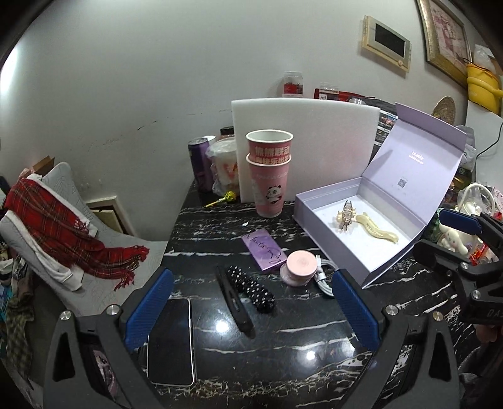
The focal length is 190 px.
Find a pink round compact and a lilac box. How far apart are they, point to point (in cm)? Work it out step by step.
Pink round compact: pixel (299, 269), depth ≈ 28.2 cm
Lilac box: pixel (266, 252), depth ≈ 33.4 cm
Difference in the image plane ≈ 5.1 cm
Depth difference = 33.4 - 28.2 = 5.2 cm
Straight-line distance = sqrt(difference in the image plane^2 + depth difference^2) = sqrt(5.1^2 + 5.2^2) = 7.3 cm
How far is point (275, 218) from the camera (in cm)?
43.0
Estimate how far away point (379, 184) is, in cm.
40.2
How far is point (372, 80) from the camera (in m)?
0.461
